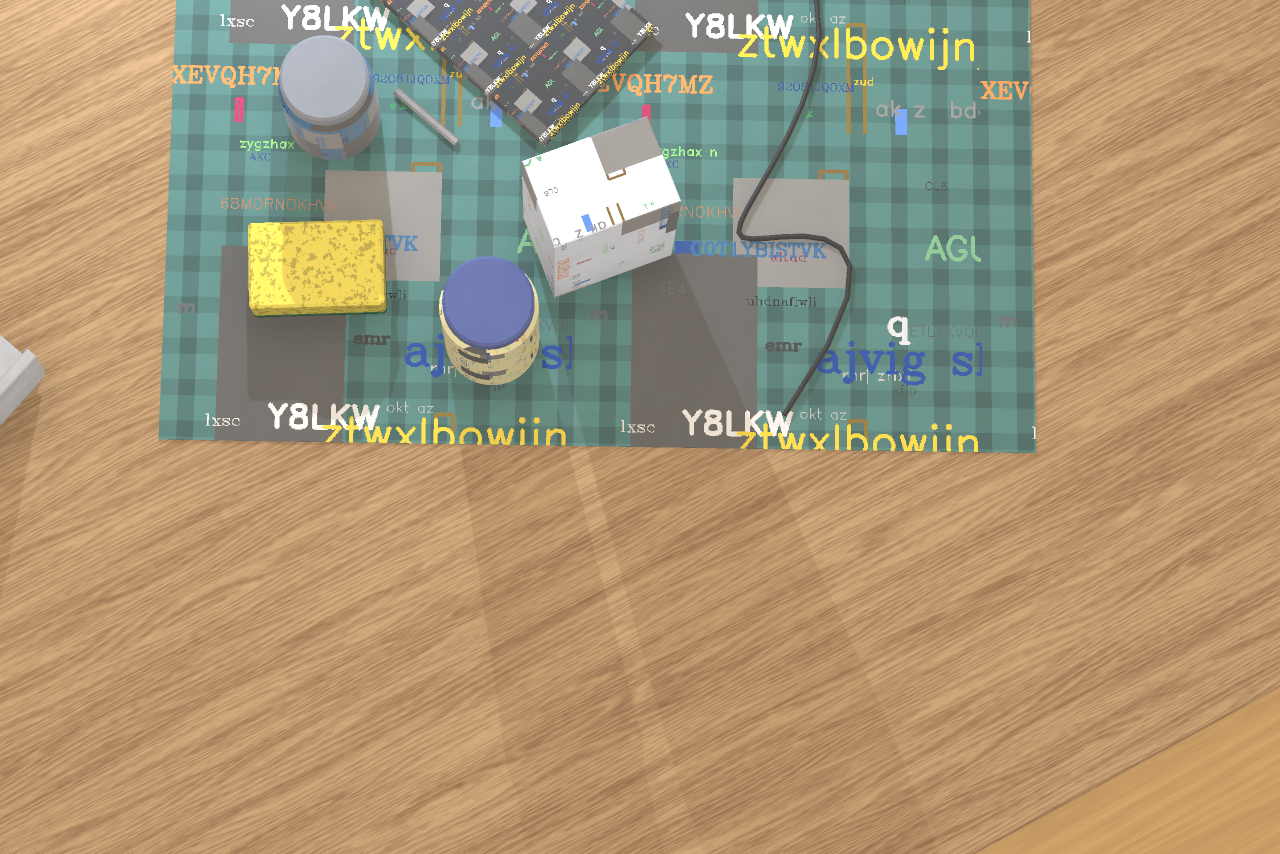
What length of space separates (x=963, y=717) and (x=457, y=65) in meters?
0.613

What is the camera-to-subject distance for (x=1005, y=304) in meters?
2.048

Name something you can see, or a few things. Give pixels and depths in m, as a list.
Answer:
- jar [329, 97]: 1.950 m

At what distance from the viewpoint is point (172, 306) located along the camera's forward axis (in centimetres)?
202.7

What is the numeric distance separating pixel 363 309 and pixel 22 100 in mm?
306

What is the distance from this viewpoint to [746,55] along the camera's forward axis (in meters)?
2.074

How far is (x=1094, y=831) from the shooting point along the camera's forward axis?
2.737m

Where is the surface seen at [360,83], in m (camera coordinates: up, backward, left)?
(0.245, -1.953, 0.199)

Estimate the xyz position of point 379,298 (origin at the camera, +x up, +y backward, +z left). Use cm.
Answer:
(9.4, -199.8, 19.0)

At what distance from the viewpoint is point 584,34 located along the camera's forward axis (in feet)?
6.765

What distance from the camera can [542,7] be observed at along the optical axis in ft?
6.773

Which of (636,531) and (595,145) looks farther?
(636,531)

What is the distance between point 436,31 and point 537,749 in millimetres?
542

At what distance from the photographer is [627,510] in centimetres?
201.4

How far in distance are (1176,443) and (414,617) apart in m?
0.578

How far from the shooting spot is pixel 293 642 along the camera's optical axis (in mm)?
1990
